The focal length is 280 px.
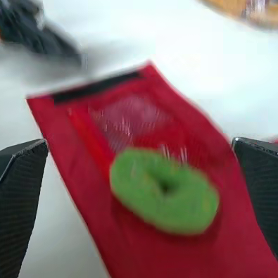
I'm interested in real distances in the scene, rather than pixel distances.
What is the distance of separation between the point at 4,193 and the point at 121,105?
271 millimetres

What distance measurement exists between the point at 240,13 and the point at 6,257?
0.602 meters

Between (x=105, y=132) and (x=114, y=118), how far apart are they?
1.00 inches

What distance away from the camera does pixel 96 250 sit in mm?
212

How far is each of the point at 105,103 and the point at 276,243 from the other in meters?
0.271

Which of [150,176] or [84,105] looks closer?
[150,176]

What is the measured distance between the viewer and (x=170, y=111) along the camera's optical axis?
332mm

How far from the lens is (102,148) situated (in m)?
0.275

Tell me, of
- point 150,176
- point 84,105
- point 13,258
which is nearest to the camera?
point 13,258

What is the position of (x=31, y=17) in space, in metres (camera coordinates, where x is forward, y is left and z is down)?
(0.297, 0.121, -0.138)

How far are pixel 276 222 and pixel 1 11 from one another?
320mm

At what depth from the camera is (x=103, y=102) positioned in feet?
1.081

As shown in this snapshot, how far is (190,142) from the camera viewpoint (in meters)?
0.298

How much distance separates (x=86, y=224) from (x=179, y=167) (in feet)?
0.305

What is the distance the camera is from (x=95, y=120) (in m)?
0.306

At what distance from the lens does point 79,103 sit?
1.059 feet

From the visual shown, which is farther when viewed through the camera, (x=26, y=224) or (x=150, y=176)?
(x=150, y=176)

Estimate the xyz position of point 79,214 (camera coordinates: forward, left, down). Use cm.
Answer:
(23.1, 5.1, 6.4)

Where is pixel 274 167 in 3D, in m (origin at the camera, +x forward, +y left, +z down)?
(0.080, -0.037, 0.008)

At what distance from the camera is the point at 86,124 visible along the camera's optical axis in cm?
29.8

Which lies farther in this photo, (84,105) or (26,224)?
(84,105)

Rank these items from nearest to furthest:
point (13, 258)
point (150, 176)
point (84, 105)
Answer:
point (13, 258)
point (150, 176)
point (84, 105)

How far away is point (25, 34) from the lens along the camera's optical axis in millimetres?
295
